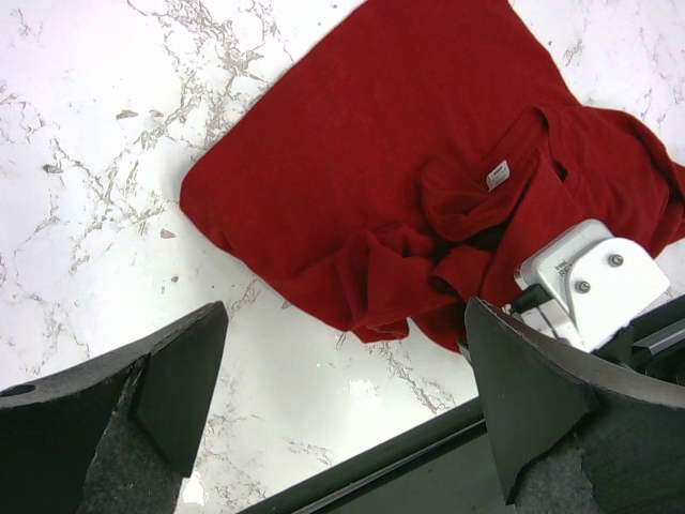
> Teleop here — fingers closer to the white tag or the red cloth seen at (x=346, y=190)?
The red cloth.
